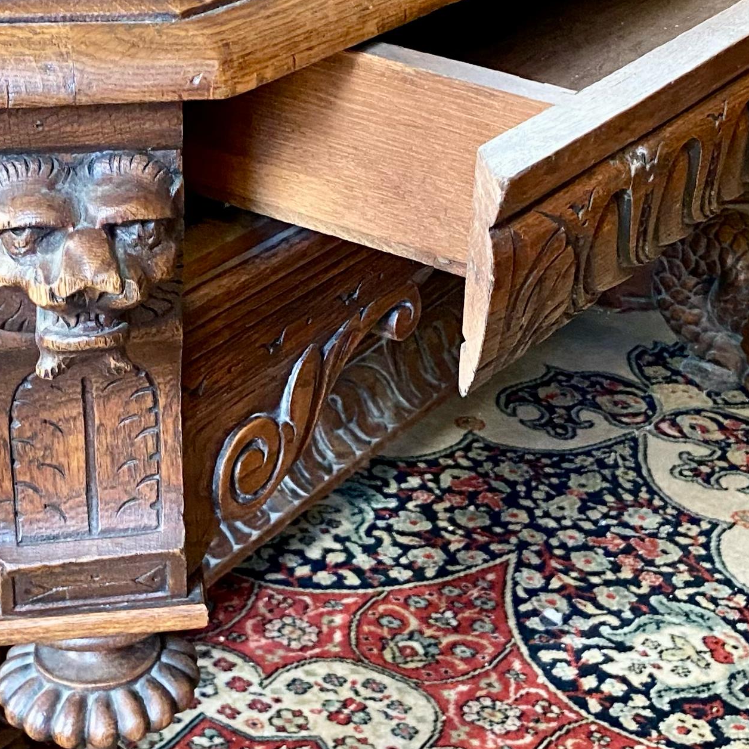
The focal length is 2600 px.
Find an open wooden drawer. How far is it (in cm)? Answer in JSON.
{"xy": [691, 42], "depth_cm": 157.1}
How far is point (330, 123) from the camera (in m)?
1.532
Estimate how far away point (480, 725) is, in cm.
221.6
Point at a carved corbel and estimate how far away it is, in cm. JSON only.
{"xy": [78, 243], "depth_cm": 144.4}
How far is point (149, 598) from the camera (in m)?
1.585
